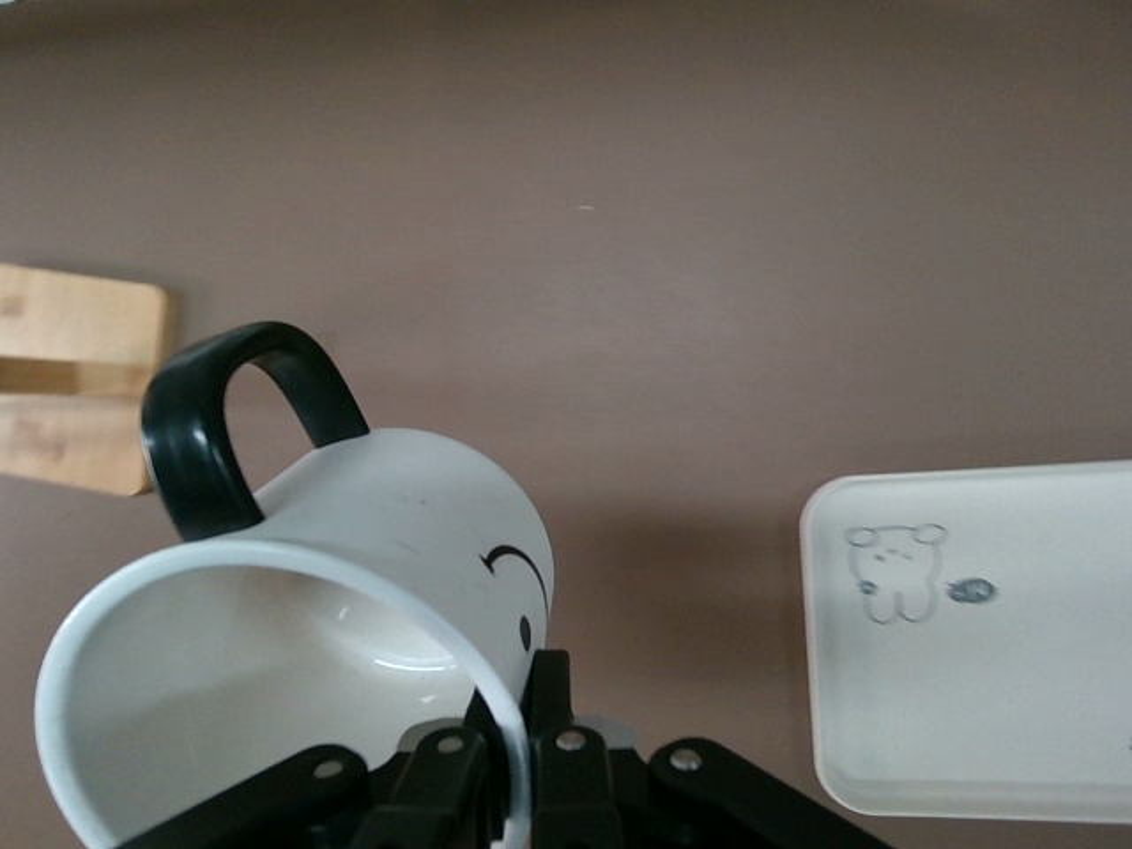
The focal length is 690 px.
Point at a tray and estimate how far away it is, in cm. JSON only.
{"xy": [968, 593], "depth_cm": 42.8}
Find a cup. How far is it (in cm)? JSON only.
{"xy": [336, 605], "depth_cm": 19.3}
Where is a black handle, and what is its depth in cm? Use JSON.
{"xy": [195, 469], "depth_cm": 11.5}
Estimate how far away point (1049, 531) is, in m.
0.420
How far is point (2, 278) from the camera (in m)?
0.530
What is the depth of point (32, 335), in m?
0.527
